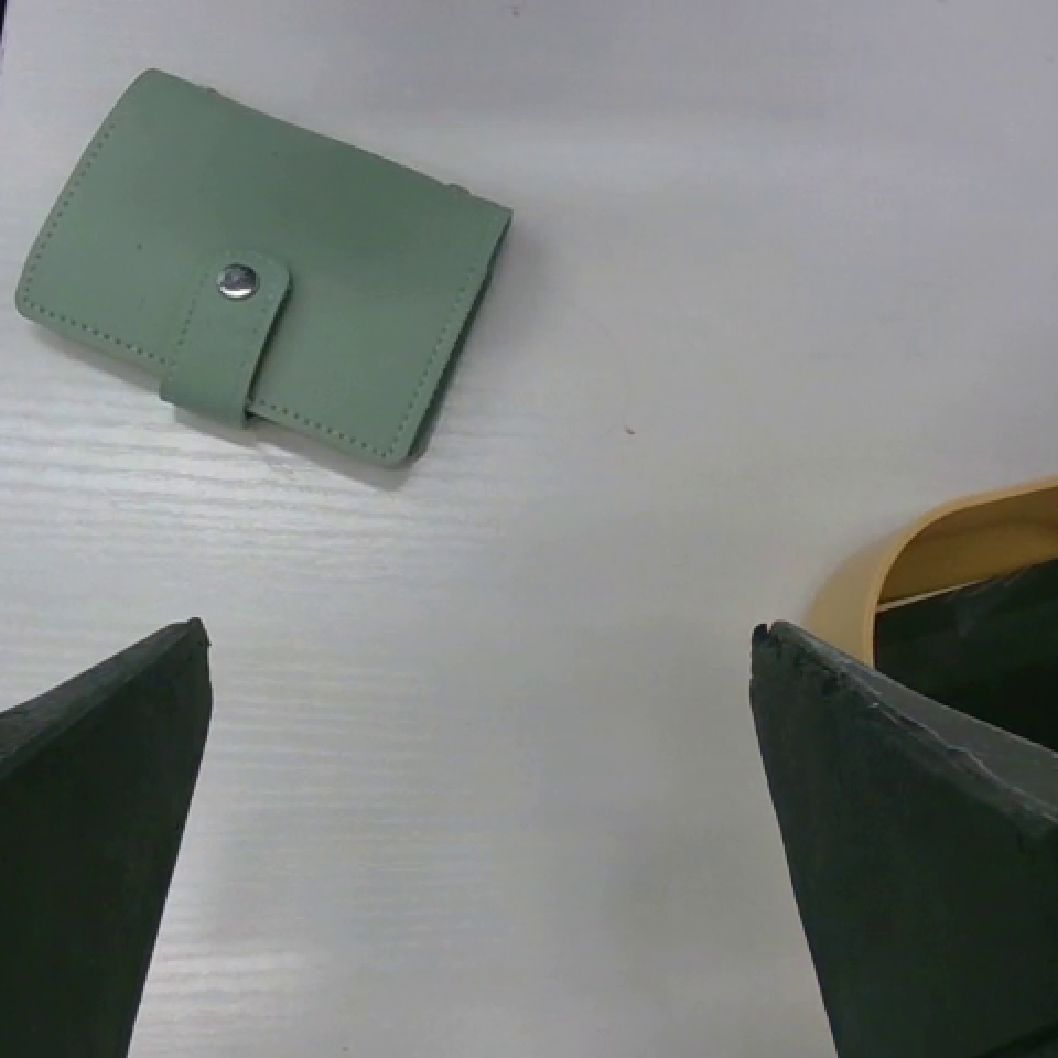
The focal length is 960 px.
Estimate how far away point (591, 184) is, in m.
0.27
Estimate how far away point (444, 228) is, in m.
0.25
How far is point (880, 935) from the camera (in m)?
0.10
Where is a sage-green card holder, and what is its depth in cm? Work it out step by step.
Location: (261, 263)
Edge pixels: (62, 196), (458, 352)
Span in pixels = sqrt((458 - 62)^2 + (352 - 196)^2) = 426 px
Physical span ≈ 10.6 cm
Distance from the camera = focal length * physical span / span in pixels = 960 * 10.6 / 426 = 23.9 cm
